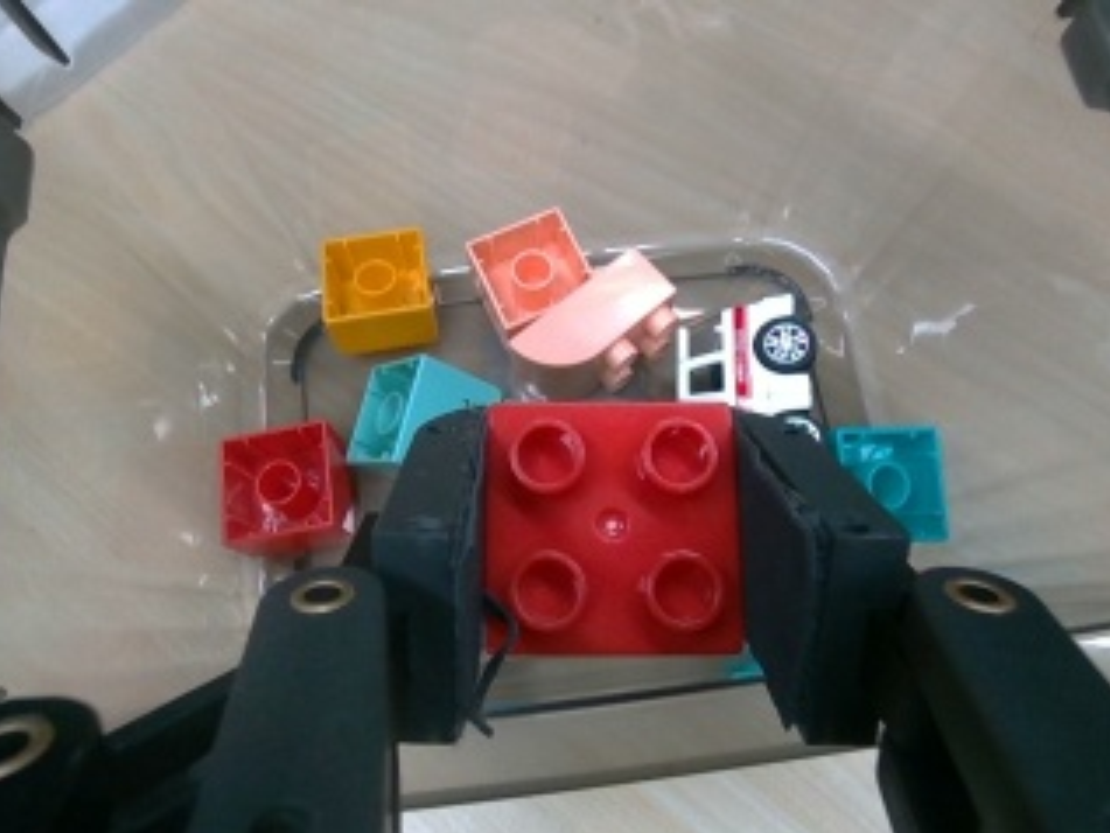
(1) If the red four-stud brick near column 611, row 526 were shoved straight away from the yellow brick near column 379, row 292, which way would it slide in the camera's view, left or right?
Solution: right
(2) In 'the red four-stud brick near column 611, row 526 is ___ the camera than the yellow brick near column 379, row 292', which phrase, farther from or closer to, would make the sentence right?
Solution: closer to
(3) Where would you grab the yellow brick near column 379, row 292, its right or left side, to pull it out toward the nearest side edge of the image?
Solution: left
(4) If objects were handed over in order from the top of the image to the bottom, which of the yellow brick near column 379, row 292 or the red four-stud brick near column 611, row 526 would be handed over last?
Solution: the red four-stud brick
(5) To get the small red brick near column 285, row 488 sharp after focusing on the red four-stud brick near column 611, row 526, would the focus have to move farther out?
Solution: yes
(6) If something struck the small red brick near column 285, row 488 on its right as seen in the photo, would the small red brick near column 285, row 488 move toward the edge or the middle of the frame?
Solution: the edge
